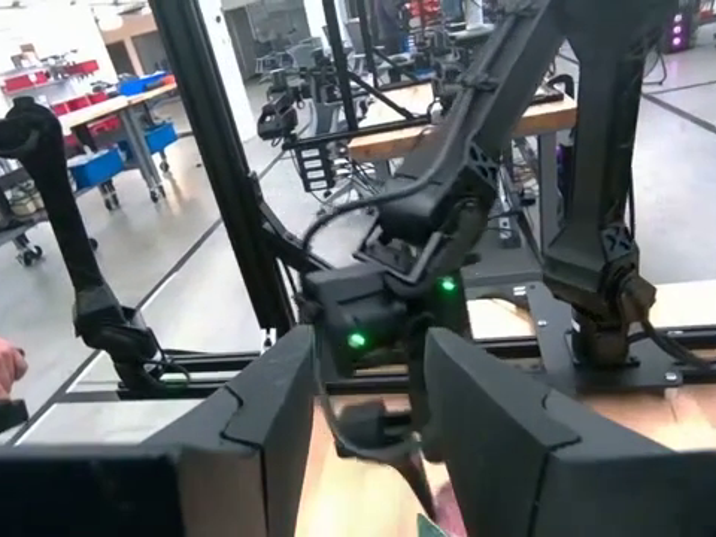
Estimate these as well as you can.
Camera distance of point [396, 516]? Point [396, 516] sits about 0.5m away.
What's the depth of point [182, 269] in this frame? It's 3.2m away.
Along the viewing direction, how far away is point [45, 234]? Around 4.2m.
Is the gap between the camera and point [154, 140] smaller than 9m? yep
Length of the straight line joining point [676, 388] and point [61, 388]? I get 2.5m.
